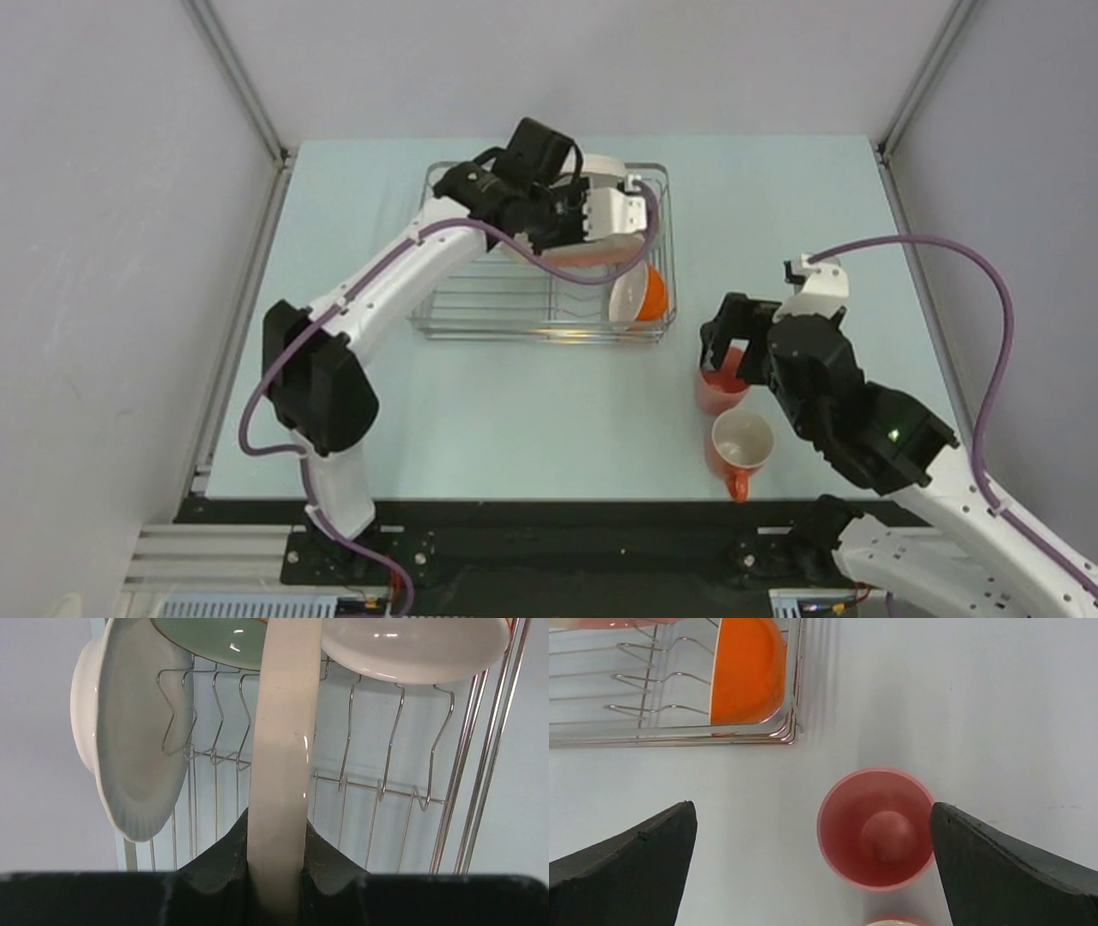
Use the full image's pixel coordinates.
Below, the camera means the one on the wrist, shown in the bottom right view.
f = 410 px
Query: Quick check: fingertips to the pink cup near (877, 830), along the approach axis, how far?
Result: It's 100 millimeters.
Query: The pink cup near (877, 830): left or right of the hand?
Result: For the pink cup near (877, 830), it's right.
